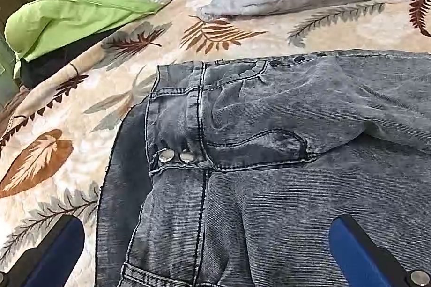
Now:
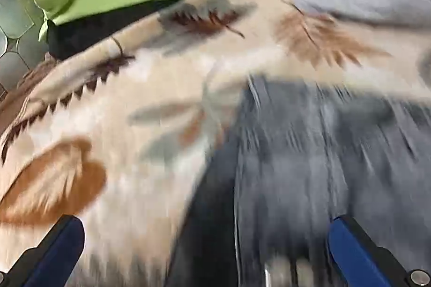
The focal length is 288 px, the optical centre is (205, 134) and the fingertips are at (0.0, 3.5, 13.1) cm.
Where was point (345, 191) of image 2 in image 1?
[207, 107]
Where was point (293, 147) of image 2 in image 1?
[178, 94]
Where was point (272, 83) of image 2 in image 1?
[171, 66]
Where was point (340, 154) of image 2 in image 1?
[207, 91]
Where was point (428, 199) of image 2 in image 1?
[271, 103]
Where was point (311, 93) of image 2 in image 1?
[196, 66]
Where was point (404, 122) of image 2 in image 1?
[262, 68]
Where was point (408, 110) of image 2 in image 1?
[268, 61]
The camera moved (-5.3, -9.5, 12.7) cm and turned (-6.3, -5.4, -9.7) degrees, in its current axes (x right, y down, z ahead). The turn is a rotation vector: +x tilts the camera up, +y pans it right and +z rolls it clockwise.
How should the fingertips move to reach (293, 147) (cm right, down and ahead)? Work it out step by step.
Same point in image 1: (178, 94)
Lens distortion: small
With the camera's turn undone = (178, 94) rotated by (6.3, 5.4, 9.7) degrees = (215, 60)
Shift in y = 60 - 147 = -87 px
Pixels from centre = 60 - 134 = -74 px
Depth = (focal length · move down - pixels from centre · move ahead) / shift = (288 · (-9.5) - (-74) · 12.7) / (-87) = (-2736 - (-939.8)) / (-87) = -1796.2 / (-87) = 20.6 cm
Right of the camera ≈ 6.5 cm
Down from the camera ≈ 1.0 cm
Offset = (right, down, depth) - fingertips = (6.5, 1.0, 20.6) - (0.0, 3.5, 13.1) = (6.5, -2.5, 7.5) cm
If I closed now, would that point be between the fingertips? no
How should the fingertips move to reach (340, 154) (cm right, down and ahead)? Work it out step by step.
Same point in image 1: (207, 91)
Lens distortion: too large to triangulate
Estimated depth ≈ 18.8 cm
Right of the camera ≈ 9.6 cm
Down from the camera ≈ 1.4 cm
Offset = (right, down, depth) - fingertips = (9.6, 1.4, 18.8) - (0.0, 3.5, 13.1) = (9.6, -2.1, 5.7) cm
If I closed now, would that point be between the fingertips? no
